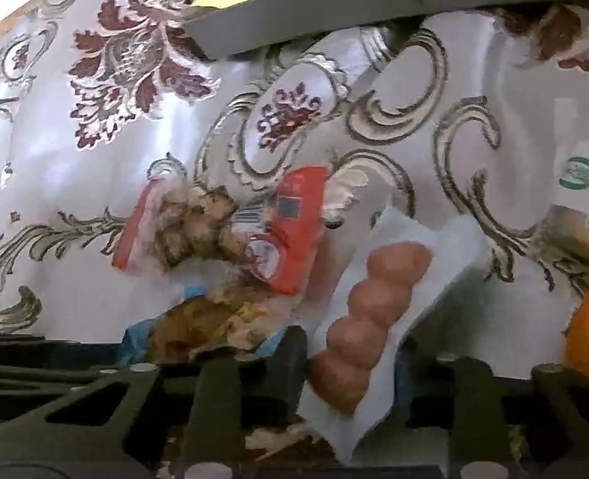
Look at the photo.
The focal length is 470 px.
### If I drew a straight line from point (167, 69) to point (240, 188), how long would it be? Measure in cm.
14.4 cm

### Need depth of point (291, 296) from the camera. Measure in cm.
19.3 cm

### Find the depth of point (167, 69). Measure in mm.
318 mm

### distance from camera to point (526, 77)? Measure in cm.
17.2 cm

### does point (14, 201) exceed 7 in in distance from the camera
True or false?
True

